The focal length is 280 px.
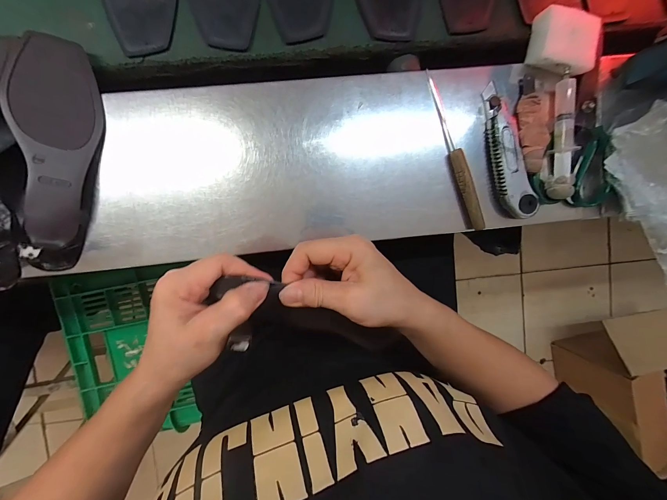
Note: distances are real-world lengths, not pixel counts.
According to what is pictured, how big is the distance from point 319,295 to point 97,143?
0.313 metres

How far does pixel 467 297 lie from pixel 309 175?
44.64 inches

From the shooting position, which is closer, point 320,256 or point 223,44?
point 320,256

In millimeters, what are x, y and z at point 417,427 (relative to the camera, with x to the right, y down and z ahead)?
(57, 119, 191)

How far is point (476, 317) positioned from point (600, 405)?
0.473 meters

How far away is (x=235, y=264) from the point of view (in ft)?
0.719

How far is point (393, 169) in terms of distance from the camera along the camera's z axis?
345 millimetres

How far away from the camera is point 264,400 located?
224 millimetres

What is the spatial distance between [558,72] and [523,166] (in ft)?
0.409

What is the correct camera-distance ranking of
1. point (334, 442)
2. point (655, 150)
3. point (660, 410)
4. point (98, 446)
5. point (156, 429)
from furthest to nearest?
1. point (660, 410)
2. point (655, 150)
3. point (156, 429)
4. point (98, 446)
5. point (334, 442)

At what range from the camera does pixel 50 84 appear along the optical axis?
30.4cm

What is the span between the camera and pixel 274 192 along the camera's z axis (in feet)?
1.114

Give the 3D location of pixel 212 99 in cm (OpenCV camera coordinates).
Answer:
(-14.0, -17.3, 32.8)

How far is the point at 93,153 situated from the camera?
1.044 ft

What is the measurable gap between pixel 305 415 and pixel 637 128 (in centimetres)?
49.4

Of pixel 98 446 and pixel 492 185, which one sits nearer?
pixel 98 446

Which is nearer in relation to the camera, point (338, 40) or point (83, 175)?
point (83, 175)

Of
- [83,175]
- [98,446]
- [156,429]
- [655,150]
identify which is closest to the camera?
[98,446]

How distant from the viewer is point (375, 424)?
0.628 feet

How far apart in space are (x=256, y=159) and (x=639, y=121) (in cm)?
46.7

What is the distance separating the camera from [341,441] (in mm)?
189

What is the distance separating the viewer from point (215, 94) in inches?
12.93

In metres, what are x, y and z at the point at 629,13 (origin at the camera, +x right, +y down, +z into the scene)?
(0.384, -0.306, 0.368)
